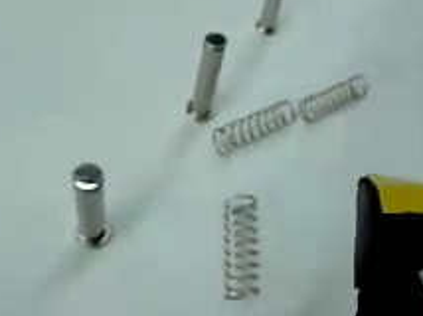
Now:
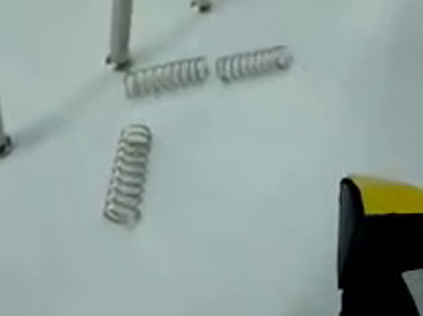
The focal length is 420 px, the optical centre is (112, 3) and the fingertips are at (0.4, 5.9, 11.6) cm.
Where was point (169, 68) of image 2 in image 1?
[255, 117]
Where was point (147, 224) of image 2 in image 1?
[264, 300]
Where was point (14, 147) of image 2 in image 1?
[113, 233]
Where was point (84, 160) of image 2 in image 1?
[189, 240]
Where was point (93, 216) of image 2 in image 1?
[212, 301]
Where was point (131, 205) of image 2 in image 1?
[247, 283]
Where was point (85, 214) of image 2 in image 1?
[204, 300]
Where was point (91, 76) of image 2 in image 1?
[174, 130]
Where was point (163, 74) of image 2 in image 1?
[250, 124]
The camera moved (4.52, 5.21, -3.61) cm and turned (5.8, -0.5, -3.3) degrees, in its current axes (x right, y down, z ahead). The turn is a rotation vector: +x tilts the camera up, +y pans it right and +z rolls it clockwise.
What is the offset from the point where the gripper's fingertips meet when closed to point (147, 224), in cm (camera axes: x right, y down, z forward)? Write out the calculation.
Match in image 1: (264, 300)
Lens distortion: too large to triangulate
Estimated depth ≈ 16.9 cm
Right of the camera ≈ 1.6 cm
Down from the camera ≈ 9.9 cm
Offset = (right, down, depth) - fingertips = (1.6, 9.9, 16.9) - (0.4, 5.9, 11.6) = (1.2, 4.0, 5.3) cm
Between the fingers? no
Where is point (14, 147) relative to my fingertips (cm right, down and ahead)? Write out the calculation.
Match in image 1: (113, 233)
Lens distortion: too large to triangulate
Estimated depth ≈ 20.4 cm
Right of the camera ≈ -5.1 cm
Down from the camera ≈ 7.5 cm
Offset = (right, down, depth) - fingertips = (-5.1, 7.5, 20.4) - (0.4, 5.9, 11.6) = (-5.5, 1.6, 8.8) cm
Between the fingers? no
